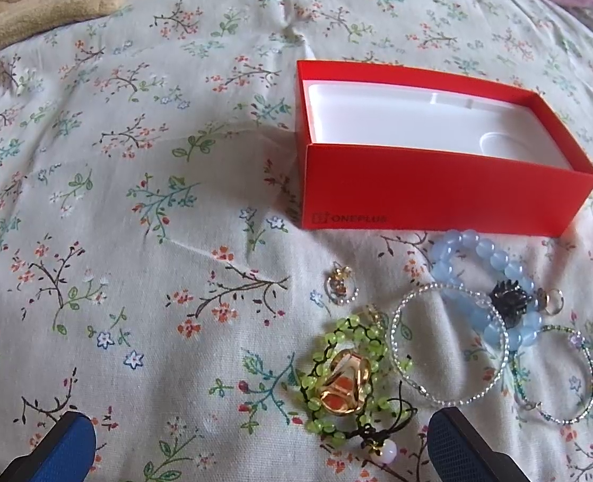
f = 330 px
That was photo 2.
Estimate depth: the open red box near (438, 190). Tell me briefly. About 7.7 inches.
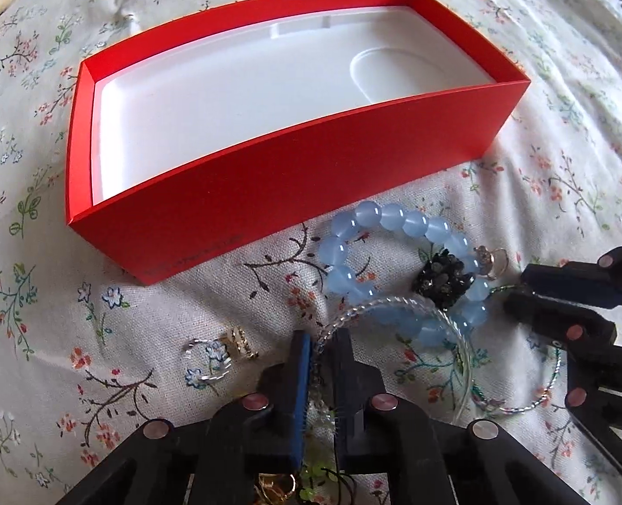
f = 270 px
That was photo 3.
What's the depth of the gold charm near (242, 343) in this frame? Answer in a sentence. The camera is 4.6 inches from the gold charm near (242, 343).
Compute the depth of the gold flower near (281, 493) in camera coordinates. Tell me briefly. Somewhere near 3.8 inches.
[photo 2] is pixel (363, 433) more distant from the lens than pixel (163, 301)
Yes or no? No
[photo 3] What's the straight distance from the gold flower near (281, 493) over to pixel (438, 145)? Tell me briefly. Around 6.1 inches.
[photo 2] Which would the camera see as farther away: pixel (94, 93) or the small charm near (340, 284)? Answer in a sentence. I think pixel (94, 93).
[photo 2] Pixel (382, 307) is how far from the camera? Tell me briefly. Maybe 7.5 inches.
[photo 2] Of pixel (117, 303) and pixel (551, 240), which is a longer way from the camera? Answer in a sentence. Pixel (551, 240) is the more distant one.
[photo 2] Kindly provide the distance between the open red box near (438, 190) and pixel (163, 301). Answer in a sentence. It comes to 6.0 inches.
